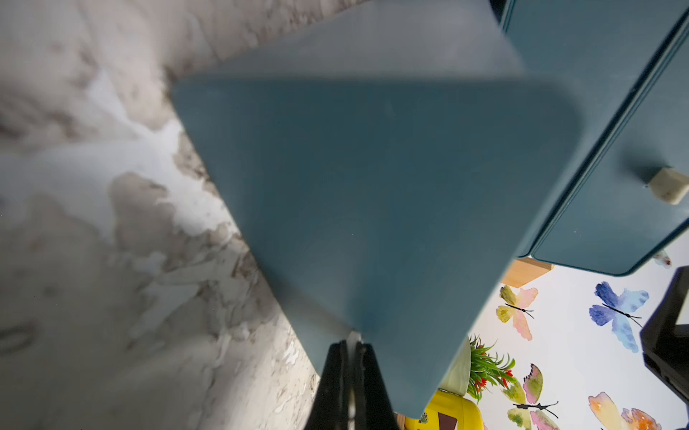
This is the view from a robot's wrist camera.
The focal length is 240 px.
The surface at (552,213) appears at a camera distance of nineteen centimetres.
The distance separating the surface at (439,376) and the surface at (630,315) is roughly seventy-six centimetres.
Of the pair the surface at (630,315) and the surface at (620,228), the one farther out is the surface at (630,315).
